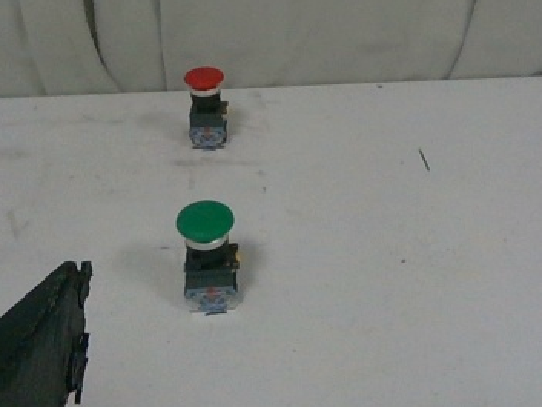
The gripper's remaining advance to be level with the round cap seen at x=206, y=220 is 9.5 inches.
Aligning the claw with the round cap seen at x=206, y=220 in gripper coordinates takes 1.7 inches to the left and 7.2 inches down.
